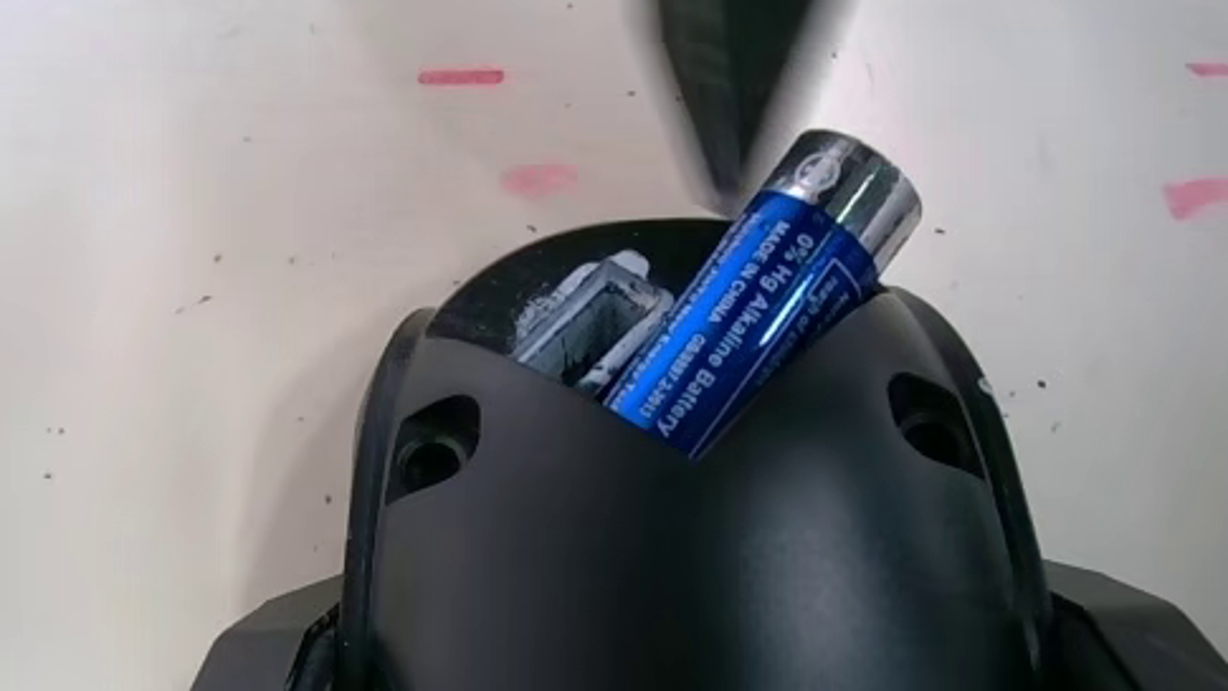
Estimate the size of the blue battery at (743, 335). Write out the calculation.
Real span ≈ 3.2 cm
Edge pixels: (664, 440), (881, 157)
Apparent span = √((881 − 664)² + (440 − 157)²) = 357 px
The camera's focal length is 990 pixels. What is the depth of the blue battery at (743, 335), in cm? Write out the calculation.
Depth = focal length × real span ÷ apparent span = 990 × 3.2 ÷ 357 = 8.9 cm
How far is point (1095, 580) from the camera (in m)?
0.09
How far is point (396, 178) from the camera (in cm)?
12.6
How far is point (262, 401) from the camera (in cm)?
11.4
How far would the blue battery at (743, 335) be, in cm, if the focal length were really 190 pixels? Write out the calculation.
Depth = focal length × real span ÷ apparent span = 190 × 3.2 ÷ 357 = 1.7 cm
